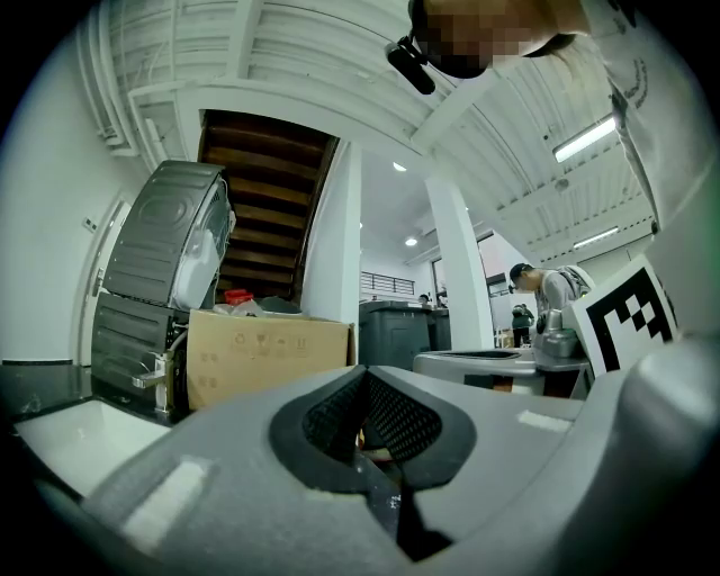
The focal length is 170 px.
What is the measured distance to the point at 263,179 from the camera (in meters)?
1.399

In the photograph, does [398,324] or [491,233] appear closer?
[398,324]

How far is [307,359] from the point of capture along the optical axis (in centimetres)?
48.3

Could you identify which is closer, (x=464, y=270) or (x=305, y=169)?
(x=464, y=270)

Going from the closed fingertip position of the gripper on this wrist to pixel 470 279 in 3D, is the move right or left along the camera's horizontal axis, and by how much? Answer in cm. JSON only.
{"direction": "right", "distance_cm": 73.3}

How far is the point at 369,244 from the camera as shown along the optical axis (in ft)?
20.529

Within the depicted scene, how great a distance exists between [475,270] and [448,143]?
1352 mm

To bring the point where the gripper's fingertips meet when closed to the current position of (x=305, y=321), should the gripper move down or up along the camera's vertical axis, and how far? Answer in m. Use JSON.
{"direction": "down", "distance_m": 0.062}

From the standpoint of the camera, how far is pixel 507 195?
69.94 inches

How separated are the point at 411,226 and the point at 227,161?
18.180 ft

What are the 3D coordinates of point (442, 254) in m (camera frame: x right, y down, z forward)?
(0.659, -0.236, 1.290)

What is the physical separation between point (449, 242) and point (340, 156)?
132.8cm

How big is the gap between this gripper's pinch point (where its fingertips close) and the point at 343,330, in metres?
0.467

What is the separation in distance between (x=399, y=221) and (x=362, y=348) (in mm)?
5237

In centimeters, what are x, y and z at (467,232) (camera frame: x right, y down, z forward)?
(82.5, -40.2, 116.7)

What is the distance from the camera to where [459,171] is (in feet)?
5.236

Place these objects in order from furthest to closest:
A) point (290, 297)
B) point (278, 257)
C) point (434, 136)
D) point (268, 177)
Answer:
point (290, 297)
point (278, 257)
point (268, 177)
point (434, 136)

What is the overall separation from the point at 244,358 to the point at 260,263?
1867 mm

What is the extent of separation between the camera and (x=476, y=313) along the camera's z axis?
0.963 metres

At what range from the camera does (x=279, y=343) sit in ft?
1.481

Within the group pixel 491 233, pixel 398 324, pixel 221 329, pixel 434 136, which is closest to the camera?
pixel 221 329

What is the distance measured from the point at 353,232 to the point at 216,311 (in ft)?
2.570

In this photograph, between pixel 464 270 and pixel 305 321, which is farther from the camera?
pixel 464 270

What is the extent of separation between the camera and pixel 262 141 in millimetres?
1115

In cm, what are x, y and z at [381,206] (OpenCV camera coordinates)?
(61.2, -233.7, 482.1)

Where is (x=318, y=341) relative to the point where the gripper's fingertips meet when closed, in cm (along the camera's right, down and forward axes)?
(-14.3, 12.9, 39.9)

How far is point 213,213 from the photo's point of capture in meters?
0.748
